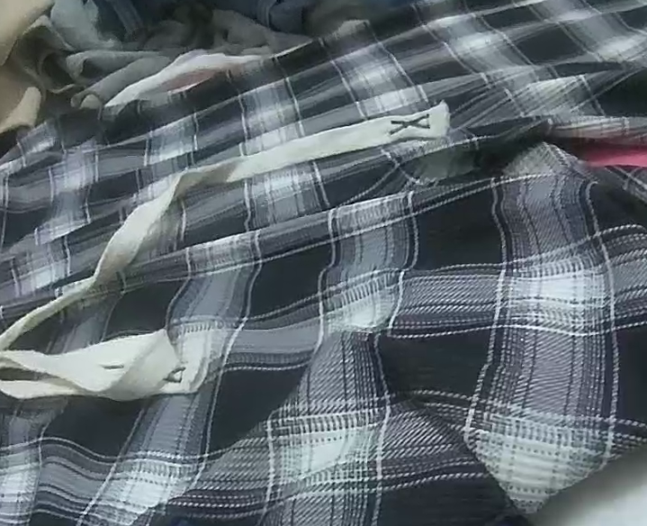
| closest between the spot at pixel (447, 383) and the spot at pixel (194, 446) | The spot at pixel (447, 383). |
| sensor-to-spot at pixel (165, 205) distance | 0.285 m. |
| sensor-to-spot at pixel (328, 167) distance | 0.288 m. |
